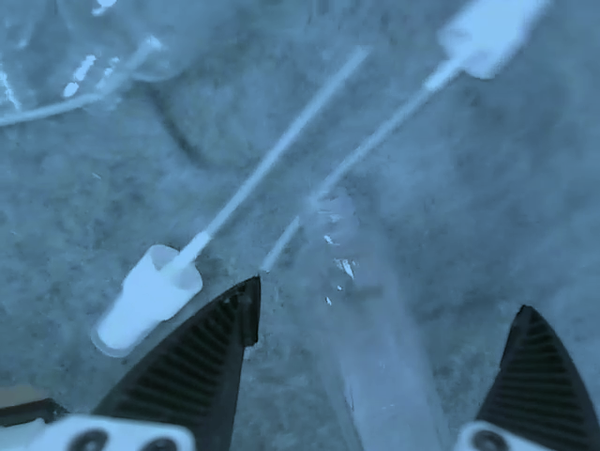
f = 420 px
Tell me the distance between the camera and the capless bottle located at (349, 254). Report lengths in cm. about 18.0 centimetres
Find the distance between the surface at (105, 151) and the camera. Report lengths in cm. about 15.7 centimetres
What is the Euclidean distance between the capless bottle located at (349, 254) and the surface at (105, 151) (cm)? about 10.3 centimetres
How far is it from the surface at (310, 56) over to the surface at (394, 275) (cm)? about 9.6 centimetres
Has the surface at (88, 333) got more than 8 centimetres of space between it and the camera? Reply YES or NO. YES
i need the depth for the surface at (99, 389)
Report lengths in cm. about 18.1 centimetres
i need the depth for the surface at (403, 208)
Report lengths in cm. about 17.8 centimetres
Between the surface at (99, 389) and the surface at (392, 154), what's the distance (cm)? about 15.8 centimetres
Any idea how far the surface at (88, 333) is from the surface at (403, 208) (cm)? about 14.0 centimetres
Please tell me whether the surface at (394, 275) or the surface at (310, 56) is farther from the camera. the surface at (394, 275)
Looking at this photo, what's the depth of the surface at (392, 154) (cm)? about 17.3 centimetres
